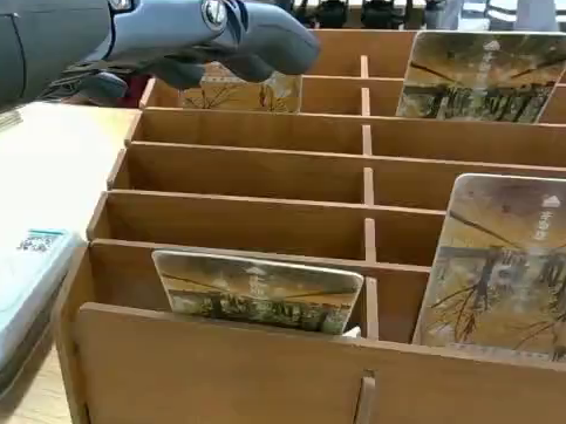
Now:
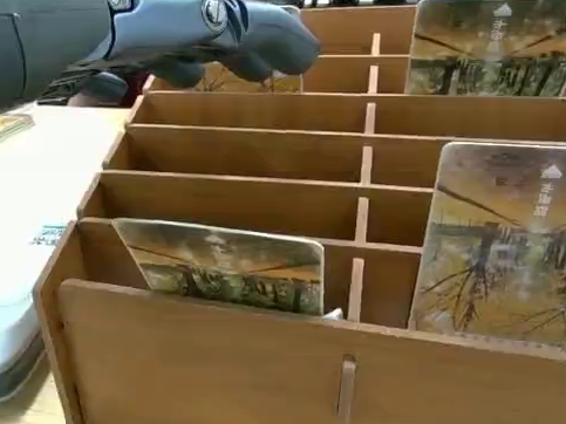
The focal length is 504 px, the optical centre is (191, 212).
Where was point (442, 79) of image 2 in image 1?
[432, 104]
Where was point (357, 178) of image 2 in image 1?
[360, 199]
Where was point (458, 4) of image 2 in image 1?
[452, 37]
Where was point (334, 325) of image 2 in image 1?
[354, 343]
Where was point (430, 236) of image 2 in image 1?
[439, 257]
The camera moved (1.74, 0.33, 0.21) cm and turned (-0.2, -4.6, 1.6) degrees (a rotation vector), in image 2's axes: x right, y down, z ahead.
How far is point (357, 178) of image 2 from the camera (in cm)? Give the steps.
Match in image 1: (360, 199)
Lens distortion: small
With the camera's turn undone = (360, 199) rotated by (0.2, 4.6, -1.6) degrees = (406, 191)
Disparity in x = 406 - 357 = 49 px
Pixels from centre = 406 - 191 = 215 px
Depth = (focal length * move right - pixels from centre * move ahead) / disparity = (504 * 1.74 - 215 * 0.21) / 49 = (876.96 - 45.15) / 49 = 831.81 / 49 = 17.0 cm
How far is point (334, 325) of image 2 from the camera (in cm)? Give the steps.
Match in image 1: (354, 343)
Lens distortion: small
With the camera's turn undone = (354, 343) rotated by (0.2, 4.6, -1.6) degrees = (404, 340)
Disparity in x = 404 - 334 = 70 px
Pixels from centre = 404 - 191 = 213 px
Depth = (focal length * move right - pixels from centre * move ahead) / disparity = (504 * 1.74 - 213 * 0.21) / 70 = (876.96 - 44.73) / 70 = 832.23 / 70 = 11.9 cm
